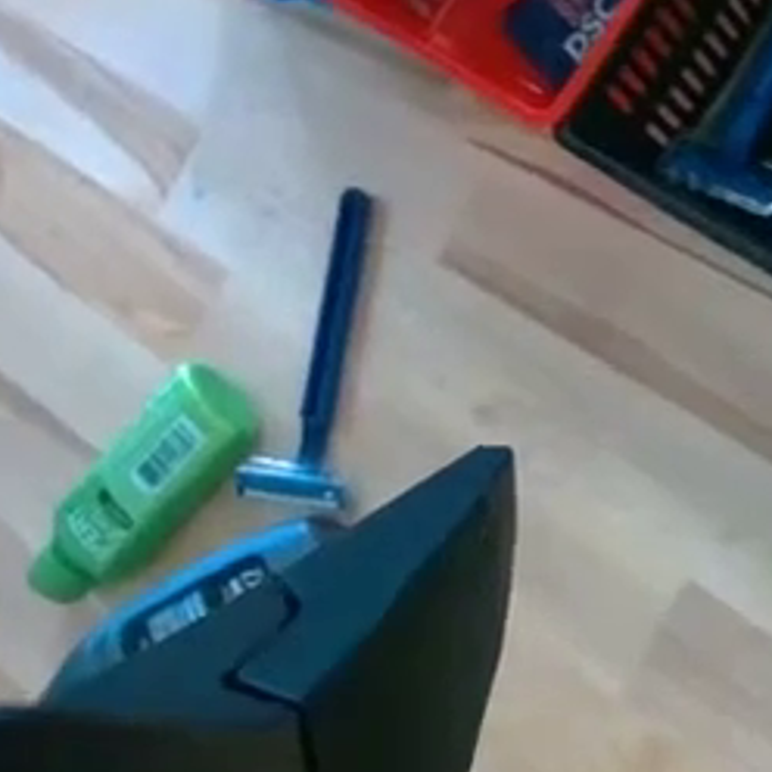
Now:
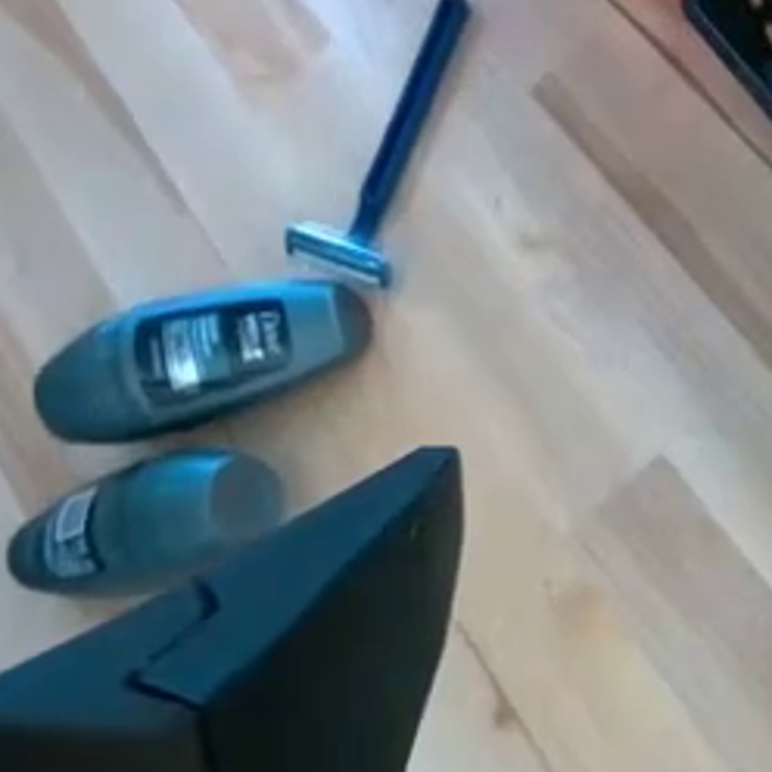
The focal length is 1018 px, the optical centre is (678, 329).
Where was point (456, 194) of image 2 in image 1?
[397, 387]
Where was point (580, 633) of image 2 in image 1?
out of view
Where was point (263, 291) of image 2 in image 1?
[238, 551]
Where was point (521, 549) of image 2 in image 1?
[578, 724]
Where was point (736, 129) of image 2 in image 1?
[650, 232]
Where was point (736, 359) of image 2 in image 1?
[727, 459]
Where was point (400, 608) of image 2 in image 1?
on the gripper
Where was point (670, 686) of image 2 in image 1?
out of view
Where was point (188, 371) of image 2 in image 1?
hidden
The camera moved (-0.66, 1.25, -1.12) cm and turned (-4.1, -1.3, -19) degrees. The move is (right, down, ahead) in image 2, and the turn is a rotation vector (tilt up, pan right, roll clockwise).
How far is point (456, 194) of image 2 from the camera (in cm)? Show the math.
Match in image 1: (397, 387)
Lens distortion: small
Corrected for the turn = (397, 387) rotated by (4.1, 1.3, 19) degrees = (429, 225)
Disparity in y = 225 - 194 = 31 px
Pixels from centre = 225 - 329 = -104 px
Depth = (focal length * move down - pixels from centre * move ahead) / disparity = (1018 * 1.25 - (-104) * (-1.12)) / 31 = (1272.5 - 116.48) / 31 = 1156.02 / 31 = 37.3 cm
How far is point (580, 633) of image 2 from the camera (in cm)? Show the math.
Match in image 1: out of view, so can't triangulate
Depth by eye ~ 32.1 cm
